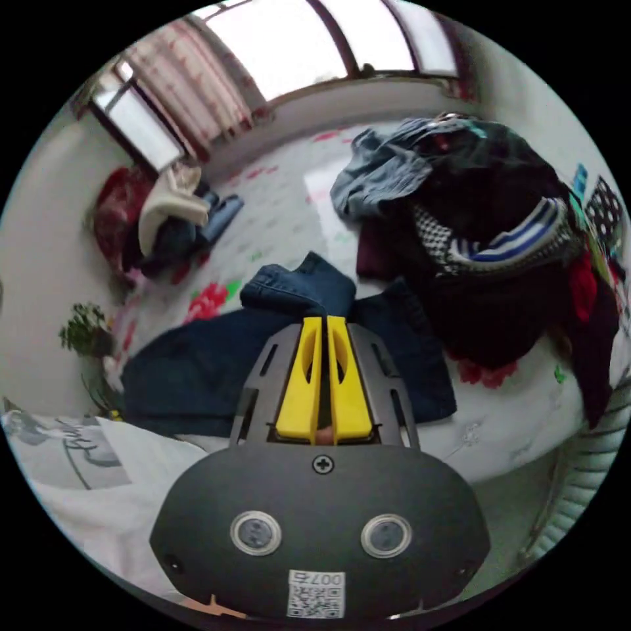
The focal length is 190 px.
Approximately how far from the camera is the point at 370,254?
0.332 m

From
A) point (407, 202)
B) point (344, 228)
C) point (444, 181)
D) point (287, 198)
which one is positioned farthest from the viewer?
point (287, 198)

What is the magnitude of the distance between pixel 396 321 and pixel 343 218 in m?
0.320

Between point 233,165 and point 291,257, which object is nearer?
point 291,257

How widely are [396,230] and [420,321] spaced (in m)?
0.167

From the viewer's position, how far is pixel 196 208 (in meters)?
0.476

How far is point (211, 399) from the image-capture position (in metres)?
0.329

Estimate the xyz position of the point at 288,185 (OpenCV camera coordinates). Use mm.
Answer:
(-122, -569, 645)

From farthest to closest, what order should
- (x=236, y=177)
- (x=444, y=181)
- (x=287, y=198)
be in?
1. (x=236, y=177)
2. (x=287, y=198)
3. (x=444, y=181)

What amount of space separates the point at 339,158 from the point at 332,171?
0.155 metres

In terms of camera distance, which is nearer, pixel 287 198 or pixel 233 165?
pixel 287 198

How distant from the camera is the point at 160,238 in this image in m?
0.540

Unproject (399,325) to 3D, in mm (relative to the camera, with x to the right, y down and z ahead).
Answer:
(124, 3, 267)

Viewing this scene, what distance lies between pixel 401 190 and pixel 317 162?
2.227ft

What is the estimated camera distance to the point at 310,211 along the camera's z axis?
0.498 m

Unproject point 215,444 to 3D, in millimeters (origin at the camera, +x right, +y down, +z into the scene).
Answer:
(-207, 245, 297)

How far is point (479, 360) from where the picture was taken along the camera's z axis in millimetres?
210

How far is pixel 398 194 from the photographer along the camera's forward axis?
25.6 centimetres

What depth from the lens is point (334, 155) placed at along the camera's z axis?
0.667 m

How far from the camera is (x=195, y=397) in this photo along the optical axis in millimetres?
340

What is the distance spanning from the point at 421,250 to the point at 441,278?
0.065 metres

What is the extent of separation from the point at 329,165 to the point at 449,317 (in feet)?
2.600
